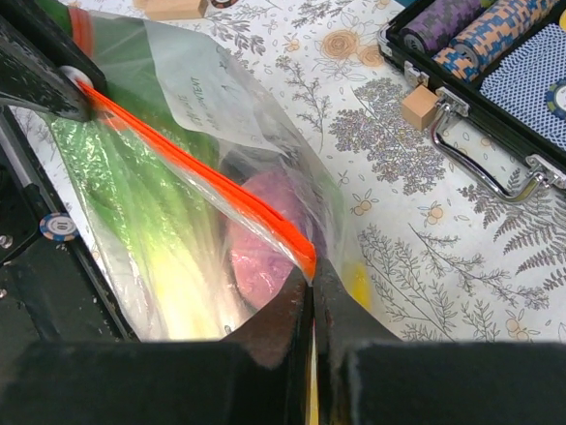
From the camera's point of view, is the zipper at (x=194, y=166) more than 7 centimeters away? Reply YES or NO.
YES.
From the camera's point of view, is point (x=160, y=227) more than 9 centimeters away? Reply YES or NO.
YES.
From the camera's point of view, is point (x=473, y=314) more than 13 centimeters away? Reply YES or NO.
YES.
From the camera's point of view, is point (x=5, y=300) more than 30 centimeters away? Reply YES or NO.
YES.
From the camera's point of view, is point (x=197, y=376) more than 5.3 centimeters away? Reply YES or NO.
NO.
